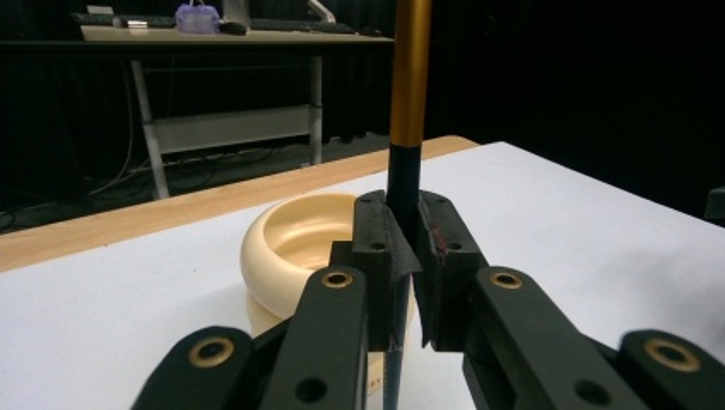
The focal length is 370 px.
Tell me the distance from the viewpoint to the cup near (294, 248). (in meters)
0.253 meters from the camera.
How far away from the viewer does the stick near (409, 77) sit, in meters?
Close to 0.088 meters.
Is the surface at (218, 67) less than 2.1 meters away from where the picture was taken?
yes
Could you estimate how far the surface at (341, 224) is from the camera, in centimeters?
It's about 25.4 centimeters away.
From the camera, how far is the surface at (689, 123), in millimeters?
I'd estimate 822 millimeters.
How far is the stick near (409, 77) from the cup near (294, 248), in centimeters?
18.5 centimeters
